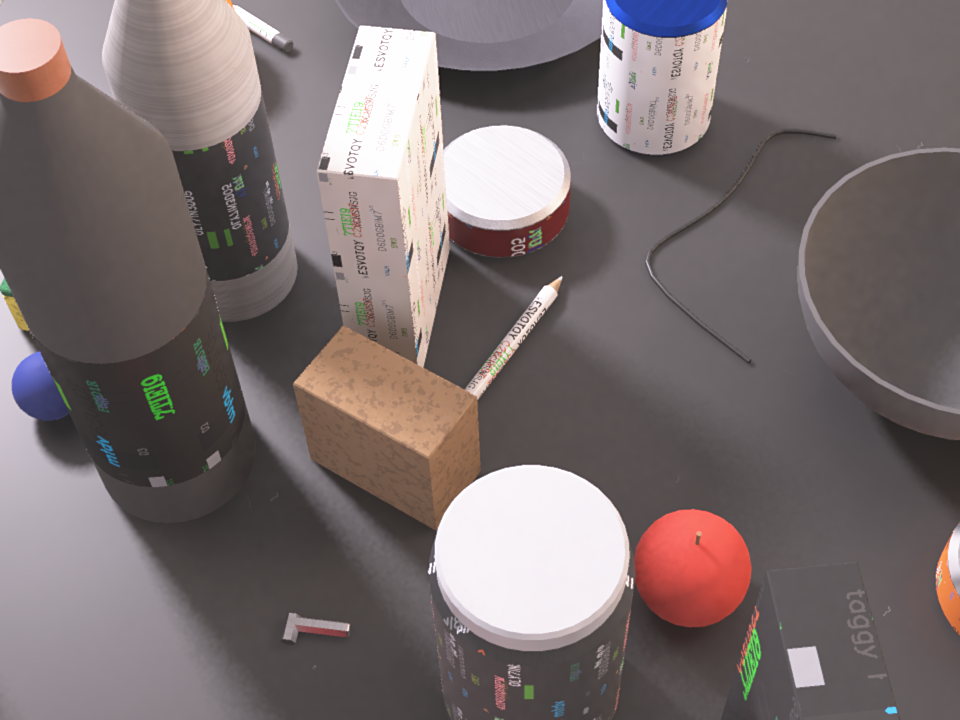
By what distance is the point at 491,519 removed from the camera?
0.623 m

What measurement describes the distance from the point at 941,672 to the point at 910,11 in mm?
490

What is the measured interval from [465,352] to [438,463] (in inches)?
5.07

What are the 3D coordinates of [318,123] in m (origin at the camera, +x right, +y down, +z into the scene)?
(-0.107, -0.157, 0.968)

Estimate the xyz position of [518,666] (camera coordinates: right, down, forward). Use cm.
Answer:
(1.6, 12.8, 60.8)

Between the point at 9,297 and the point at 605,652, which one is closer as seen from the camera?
the point at 605,652

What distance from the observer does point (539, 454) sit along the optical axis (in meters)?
0.819

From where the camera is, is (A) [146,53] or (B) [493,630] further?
(A) [146,53]

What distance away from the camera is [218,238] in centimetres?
81.3

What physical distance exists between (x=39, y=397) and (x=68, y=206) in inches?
9.47

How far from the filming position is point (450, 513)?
24.60 inches

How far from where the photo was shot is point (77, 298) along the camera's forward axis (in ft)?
2.071

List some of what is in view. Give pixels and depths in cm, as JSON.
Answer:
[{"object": "can", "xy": [659, 72], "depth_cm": 87.8}]

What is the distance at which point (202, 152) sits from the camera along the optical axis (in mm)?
756

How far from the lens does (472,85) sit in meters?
0.984

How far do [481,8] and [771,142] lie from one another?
0.747 ft

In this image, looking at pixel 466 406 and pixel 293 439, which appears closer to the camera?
pixel 466 406

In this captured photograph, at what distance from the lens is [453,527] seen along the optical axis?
0.621 meters
